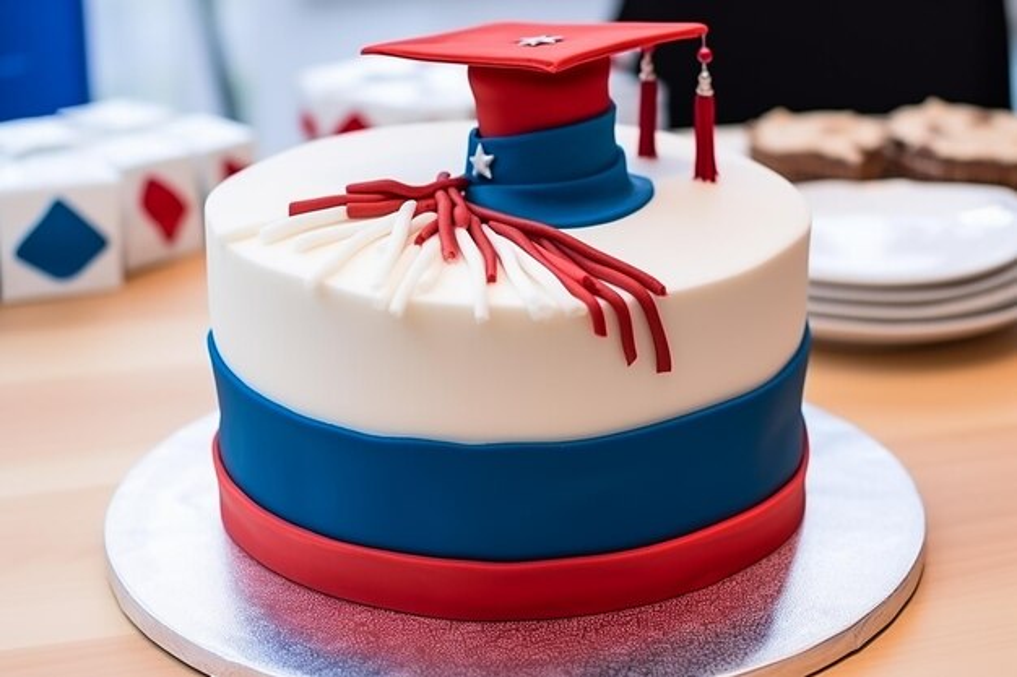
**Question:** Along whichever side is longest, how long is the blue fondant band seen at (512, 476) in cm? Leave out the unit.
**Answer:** 18.2

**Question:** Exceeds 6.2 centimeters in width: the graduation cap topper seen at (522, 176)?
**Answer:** yes

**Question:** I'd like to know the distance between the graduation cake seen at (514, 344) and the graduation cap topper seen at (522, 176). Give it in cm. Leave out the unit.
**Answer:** 8.4

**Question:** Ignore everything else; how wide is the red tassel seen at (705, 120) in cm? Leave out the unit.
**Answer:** 0.7

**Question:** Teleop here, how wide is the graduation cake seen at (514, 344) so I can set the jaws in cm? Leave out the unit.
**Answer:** 19.3

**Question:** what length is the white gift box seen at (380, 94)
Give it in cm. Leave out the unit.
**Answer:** 8.3

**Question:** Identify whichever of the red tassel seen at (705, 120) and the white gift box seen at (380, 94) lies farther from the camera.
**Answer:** white gift box

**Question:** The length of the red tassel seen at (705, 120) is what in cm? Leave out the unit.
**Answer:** 4.7

